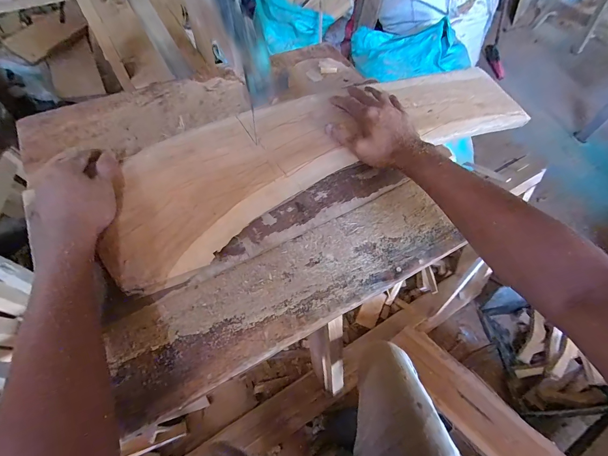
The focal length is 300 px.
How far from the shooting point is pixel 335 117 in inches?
18.40

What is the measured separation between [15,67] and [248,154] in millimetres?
1374

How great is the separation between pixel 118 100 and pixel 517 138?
5.868 ft

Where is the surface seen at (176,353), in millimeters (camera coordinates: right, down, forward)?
(-142, 140, 334)

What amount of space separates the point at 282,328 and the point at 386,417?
354 mm

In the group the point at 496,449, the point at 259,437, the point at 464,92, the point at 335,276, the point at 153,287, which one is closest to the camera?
the point at 153,287

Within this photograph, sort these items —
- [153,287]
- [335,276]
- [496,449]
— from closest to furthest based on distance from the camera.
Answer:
[153,287]
[335,276]
[496,449]

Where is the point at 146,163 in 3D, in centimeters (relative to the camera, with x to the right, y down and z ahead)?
(-21.9, -8.9, 41.7)

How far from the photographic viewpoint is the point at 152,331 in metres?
0.342

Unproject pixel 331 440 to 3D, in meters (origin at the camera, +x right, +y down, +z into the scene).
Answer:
(0.086, 0.673, 0.951)

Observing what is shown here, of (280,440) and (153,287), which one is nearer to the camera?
(153,287)

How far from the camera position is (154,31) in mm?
781

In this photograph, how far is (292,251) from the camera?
40.5 cm

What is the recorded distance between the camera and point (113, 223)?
362 mm

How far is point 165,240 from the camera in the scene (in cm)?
36.2

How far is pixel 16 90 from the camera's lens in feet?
3.986

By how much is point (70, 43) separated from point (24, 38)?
15.4cm

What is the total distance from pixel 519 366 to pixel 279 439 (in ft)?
2.907

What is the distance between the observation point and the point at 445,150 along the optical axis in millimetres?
523

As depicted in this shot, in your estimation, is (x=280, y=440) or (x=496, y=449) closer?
(x=496, y=449)

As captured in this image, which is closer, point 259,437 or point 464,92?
point 464,92

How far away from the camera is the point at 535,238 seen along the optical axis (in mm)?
317

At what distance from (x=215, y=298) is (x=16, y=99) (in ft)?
4.923
